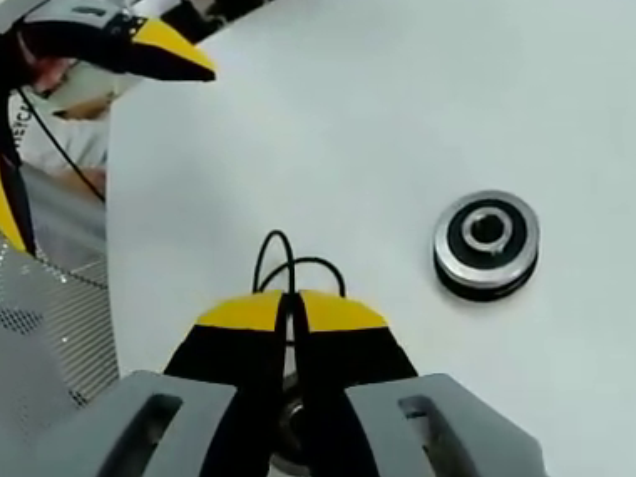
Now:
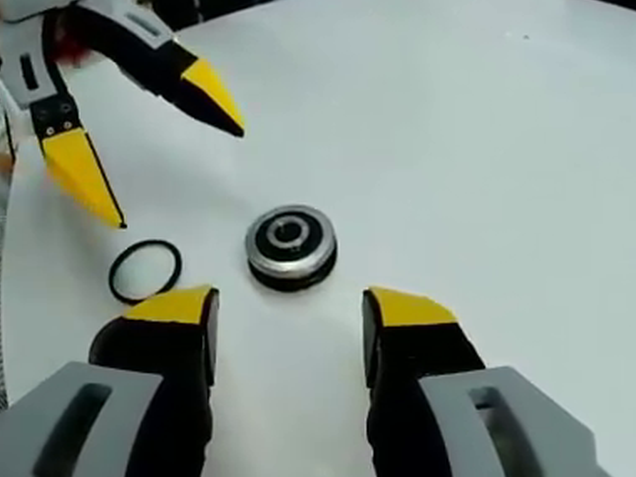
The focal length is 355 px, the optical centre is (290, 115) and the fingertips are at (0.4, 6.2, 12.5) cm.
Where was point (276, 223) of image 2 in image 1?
[472, 217]
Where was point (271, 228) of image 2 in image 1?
[467, 222]
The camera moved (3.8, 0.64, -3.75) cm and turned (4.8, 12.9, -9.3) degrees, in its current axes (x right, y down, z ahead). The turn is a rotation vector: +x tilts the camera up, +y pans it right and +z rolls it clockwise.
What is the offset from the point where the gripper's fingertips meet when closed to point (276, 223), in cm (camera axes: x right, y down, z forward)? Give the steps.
Match in image 1: (472, 217)
Lens distortion: too large to triangulate
Depth by eye: about 16.3 cm
Right of the camera = (x - centre x) * depth / focal length = (276 - 290) * 16.3 / 355 = -0.6 cm
Down from the camera = (y - centre y) * depth / focal length = (223 - 115) * 16.3 / 355 = 5.0 cm
From the fingertips = (right, down, depth) - fingertips = (-0.6, 5.0, 16.3) - (0.4, 6.2, 12.5) = (-1.0, -1.2, 3.8) cm
Between the fingers? no
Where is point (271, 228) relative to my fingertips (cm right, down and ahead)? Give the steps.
Match in image 1: (467, 222)
Lens distortion: too large to triangulate
Depth by eye: about 16.1 cm
Right of the camera: about -0.9 cm
Down from the camera: about 5.3 cm
From the fingertips = (right, down, depth) - fingertips = (-0.9, 5.3, 16.1) - (0.4, 6.2, 12.5) = (-1.3, -0.9, 3.6) cm
Between the fingers? no
